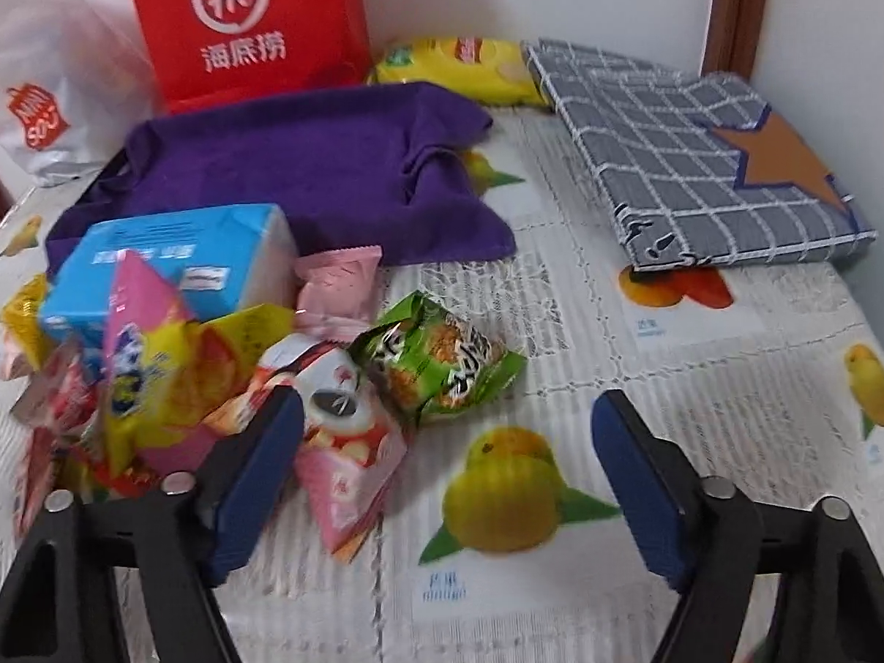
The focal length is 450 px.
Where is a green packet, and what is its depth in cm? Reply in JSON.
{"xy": [427, 359], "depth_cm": 18.8}
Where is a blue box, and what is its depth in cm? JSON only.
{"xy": [227, 257], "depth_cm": 20.8}
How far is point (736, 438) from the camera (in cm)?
18.4
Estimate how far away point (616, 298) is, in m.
0.25
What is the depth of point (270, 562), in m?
0.15
